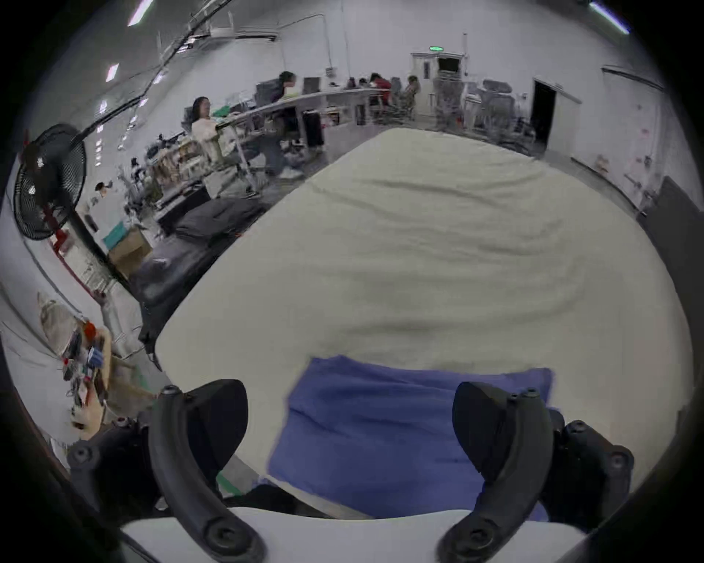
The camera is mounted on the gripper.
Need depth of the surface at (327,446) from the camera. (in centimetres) Approx. 16 cm.
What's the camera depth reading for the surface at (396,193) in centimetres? Approx. 45 cm.
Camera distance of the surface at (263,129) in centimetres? Approx. 150 cm.
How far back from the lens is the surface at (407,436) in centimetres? Approx. 16 cm.
